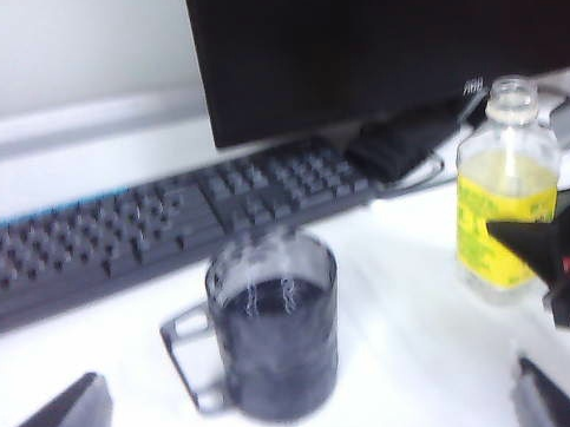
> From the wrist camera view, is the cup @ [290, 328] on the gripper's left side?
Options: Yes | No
Yes
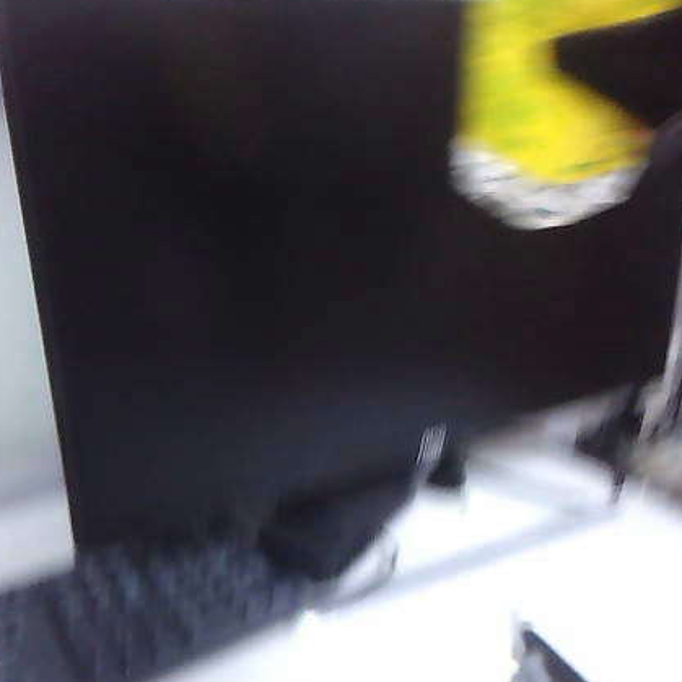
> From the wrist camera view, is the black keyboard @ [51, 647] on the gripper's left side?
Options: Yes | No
Yes
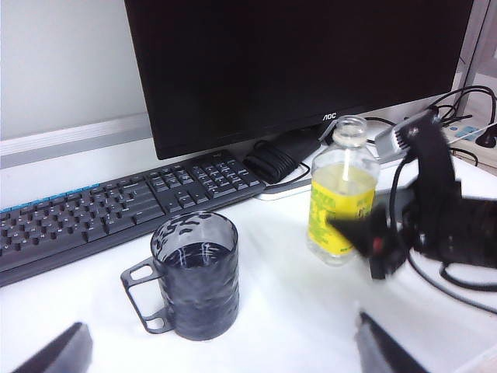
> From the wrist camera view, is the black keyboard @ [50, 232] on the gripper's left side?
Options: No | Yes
Yes
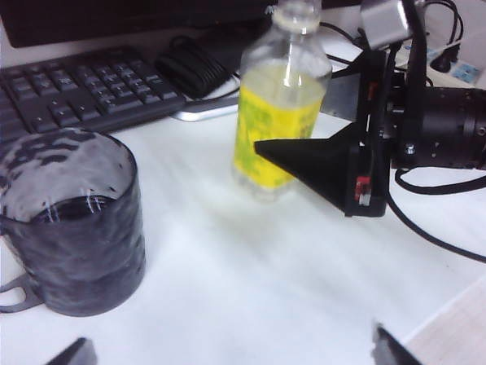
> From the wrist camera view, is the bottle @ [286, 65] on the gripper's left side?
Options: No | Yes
No
